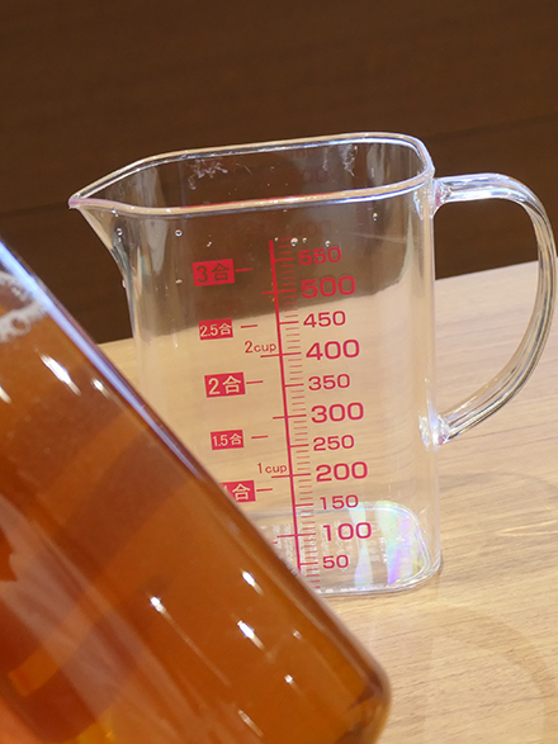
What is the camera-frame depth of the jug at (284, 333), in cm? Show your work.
Edge pixels: (70, 203), (541, 203)
Physical span across the line of sight ≈ 14.9 cm
Apparent span = 541 - 70 = 471 px
Focal length ≈ 1560 px
Depth = focal length · physical span / apparent span = 1560 · 14.9 / 471 = 49.4 cm
